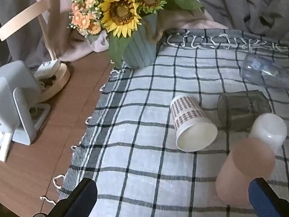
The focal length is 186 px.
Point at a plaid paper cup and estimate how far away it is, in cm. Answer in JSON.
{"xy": [192, 124], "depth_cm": 29.1}
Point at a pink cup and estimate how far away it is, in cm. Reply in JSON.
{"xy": [244, 172], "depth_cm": 19.7}
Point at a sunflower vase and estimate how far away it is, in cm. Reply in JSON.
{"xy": [138, 48], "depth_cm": 45.4}
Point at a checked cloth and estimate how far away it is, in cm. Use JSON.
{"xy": [151, 193], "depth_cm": 29.7}
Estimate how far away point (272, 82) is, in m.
0.392
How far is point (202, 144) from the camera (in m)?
0.331
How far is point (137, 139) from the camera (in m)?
0.367
